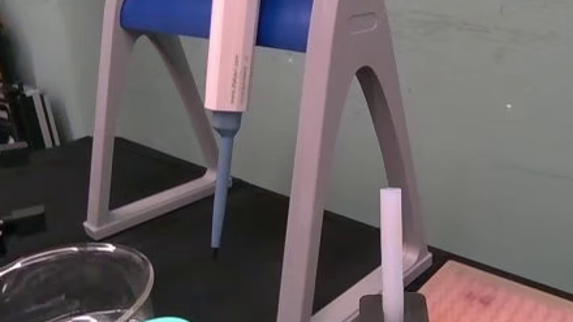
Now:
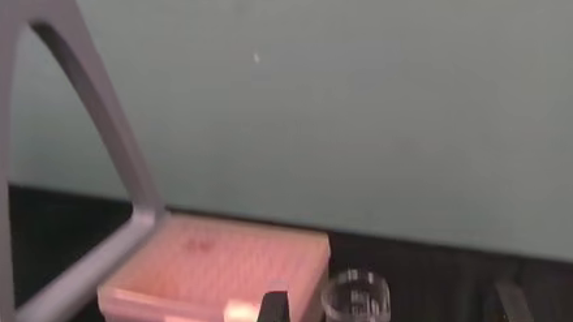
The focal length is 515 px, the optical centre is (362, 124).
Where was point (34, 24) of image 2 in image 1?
[360, 69]
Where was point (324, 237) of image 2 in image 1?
out of view
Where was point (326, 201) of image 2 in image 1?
[565, 265]
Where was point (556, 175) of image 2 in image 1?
out of view
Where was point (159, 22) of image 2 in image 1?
[419, 65]
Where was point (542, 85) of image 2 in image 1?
out of view
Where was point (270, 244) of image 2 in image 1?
[553, 313]
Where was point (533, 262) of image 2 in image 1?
out of view
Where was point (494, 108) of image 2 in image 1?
out of view
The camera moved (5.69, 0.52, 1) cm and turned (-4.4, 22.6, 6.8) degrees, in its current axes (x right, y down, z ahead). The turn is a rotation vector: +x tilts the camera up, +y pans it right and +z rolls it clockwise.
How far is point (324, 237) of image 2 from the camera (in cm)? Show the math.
Same point in image 1: out of view, so can't triangulate
Depth ~ 33.3 cm
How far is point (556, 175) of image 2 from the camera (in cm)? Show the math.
Same point in image 1: out of view, so can't triangulate
Depth ~ 66.4 cm
